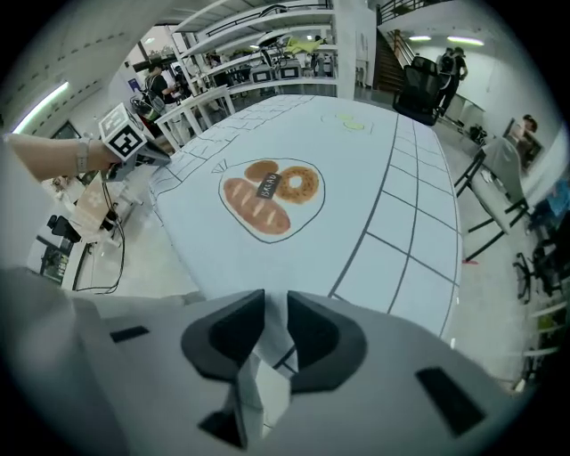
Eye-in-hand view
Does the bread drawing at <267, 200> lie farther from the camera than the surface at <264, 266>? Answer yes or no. Yes
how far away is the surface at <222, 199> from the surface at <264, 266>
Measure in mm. Roughly 106 mm in a straight line.
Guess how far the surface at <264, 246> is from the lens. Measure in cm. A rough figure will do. I'd estimate 13 cm.
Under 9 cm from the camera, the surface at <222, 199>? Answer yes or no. No
